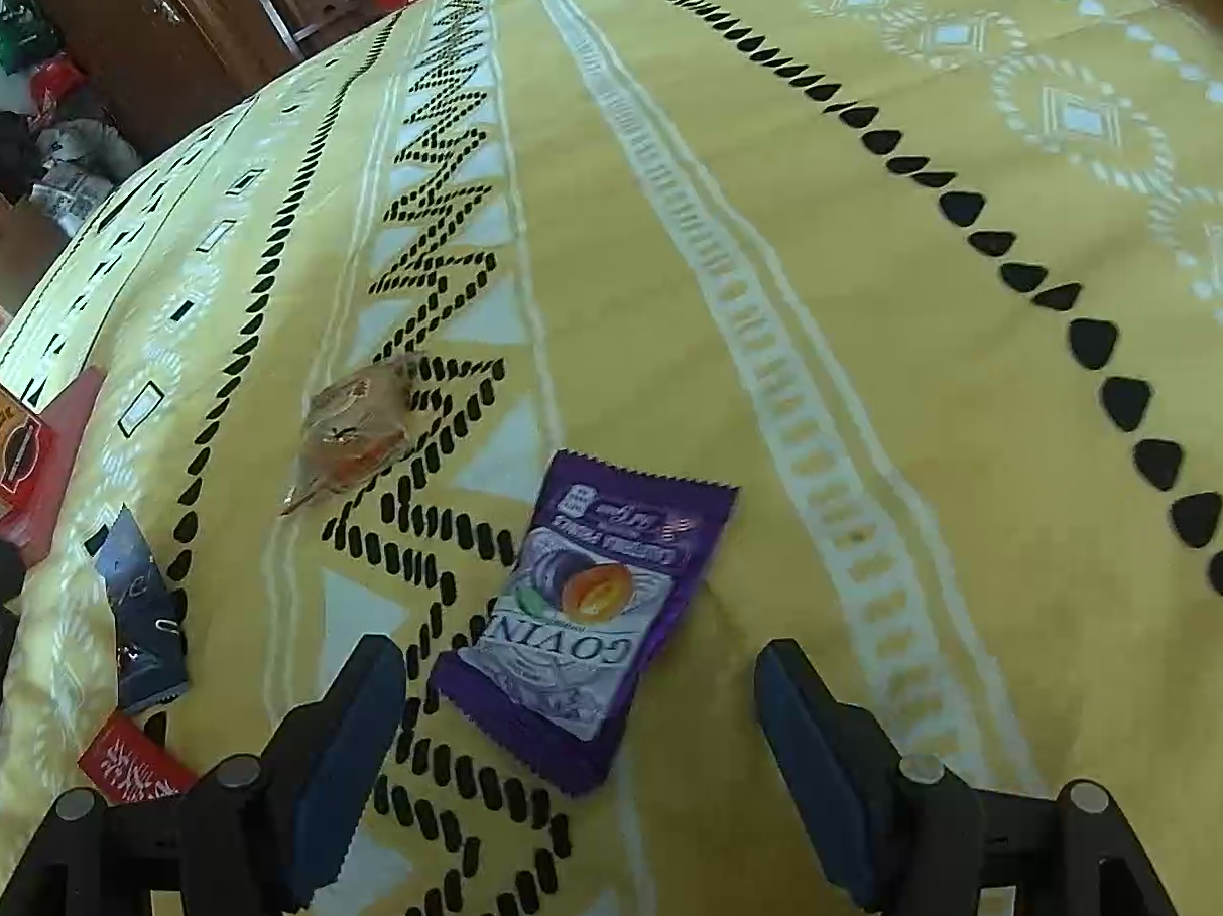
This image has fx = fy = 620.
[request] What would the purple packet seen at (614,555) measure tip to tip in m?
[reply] Approximately 0.075m
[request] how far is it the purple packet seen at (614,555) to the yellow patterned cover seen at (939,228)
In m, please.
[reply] Approximately 0.150m
